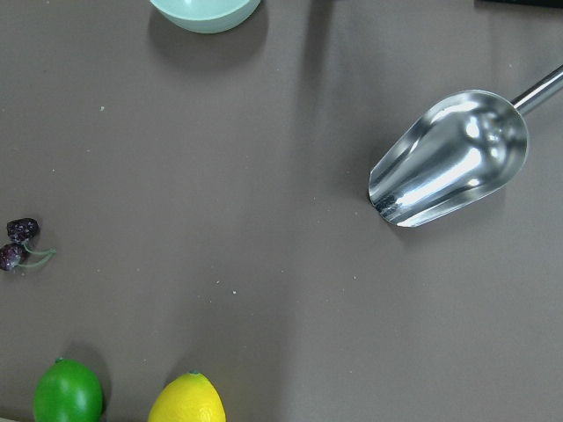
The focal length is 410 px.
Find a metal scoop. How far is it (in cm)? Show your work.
Position in the image: (466, 147)
Opposite edges: (448, 97), (495, 190)
Size in pixels = sqrt((495 - 448)^2 + (190 - 97)^2) = 104 px
Physical size: about 9.6 cm
Depth = focal length * physical size / size in pixels = 410 * 9.6 / 104 = 37.8 cm
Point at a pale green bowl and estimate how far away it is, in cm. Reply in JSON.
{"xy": [198, 19], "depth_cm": 39.8}
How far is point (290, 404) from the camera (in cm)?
37.7
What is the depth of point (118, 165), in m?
0.431
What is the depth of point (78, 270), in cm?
41.4
